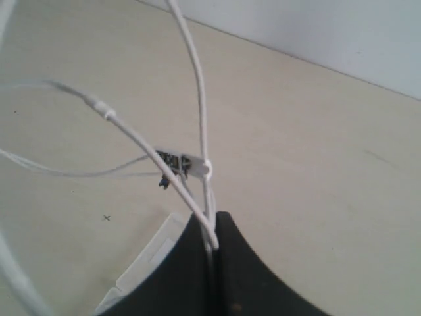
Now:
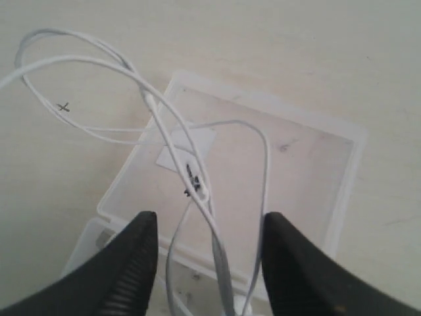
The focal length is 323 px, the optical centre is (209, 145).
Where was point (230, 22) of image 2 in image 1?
[210, 185]
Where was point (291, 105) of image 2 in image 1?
hidden
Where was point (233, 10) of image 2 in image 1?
[213, 178]
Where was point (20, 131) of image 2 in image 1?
[81, 228]
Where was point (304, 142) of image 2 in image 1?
hidden
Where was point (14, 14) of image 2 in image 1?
[90, 152]
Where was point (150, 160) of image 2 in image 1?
[148, 261]
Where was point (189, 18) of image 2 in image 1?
[188, 177]
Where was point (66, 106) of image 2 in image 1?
[108, 218]
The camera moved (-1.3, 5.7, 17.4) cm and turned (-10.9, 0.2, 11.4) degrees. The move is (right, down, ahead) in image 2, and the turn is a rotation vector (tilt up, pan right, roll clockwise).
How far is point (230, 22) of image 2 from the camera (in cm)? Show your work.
Match in image 1: (210, 185)
Lens distortion: small
Without the rotation = (210, 185) rotated by (10.9, -0.2, -11.4) degrees = (211, 123)
Shift in y = 123 - 22 = 101 px
Pixels from centre = 123 - 145 = -22 px
Depth = (focal length * move down - pixels from centre * move ahead) / shift = (323 * 5.7 - (-22) * 17.4) / 101 = (1841.1 - (-382.8)) / 101 = 2223.9 / 101 = 22.0 cm
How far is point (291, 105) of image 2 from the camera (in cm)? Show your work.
Match in image 1: hidden, so can't triangulate
Depth by eye ≈ 19.3 cm
